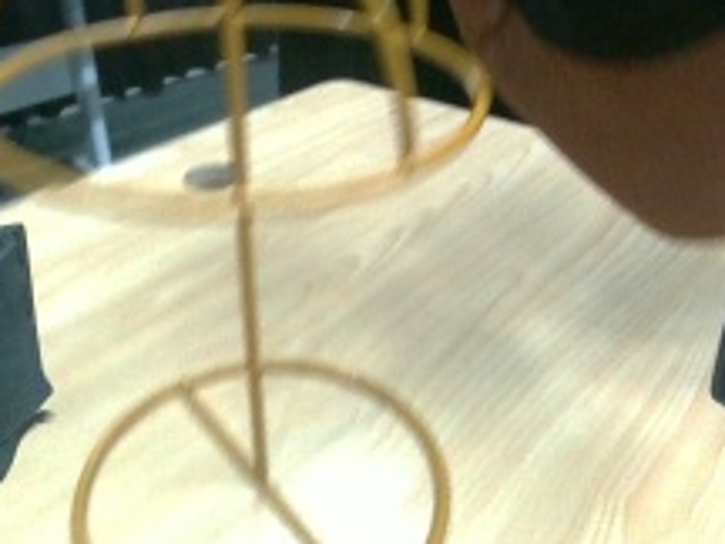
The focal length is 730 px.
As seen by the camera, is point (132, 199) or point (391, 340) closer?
point (391, 340)

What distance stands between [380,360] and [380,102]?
0.404 metres

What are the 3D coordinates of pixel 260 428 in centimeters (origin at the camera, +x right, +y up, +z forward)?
(-4.3, -6.5, 30.6)

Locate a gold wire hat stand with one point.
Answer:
(246,250)

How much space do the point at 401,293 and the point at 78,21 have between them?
5.261 ft

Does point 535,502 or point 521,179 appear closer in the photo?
point 535,502

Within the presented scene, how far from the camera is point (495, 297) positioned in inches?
17.51

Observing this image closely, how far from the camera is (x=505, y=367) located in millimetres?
389

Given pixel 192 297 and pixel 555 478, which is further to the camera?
pixel 192 297

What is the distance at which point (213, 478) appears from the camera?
32.3 cm

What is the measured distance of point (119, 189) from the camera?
56.3 cm

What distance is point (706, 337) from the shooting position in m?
0.414

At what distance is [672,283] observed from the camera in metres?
0.459

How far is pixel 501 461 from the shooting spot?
33.4cm

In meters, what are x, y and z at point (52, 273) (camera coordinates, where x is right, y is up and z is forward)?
(-0.202, -0.001, 0.461)

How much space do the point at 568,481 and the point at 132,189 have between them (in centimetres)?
39.1

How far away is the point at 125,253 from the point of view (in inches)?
19.02

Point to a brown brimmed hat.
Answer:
(686, 48)

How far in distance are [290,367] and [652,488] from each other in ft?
0.578
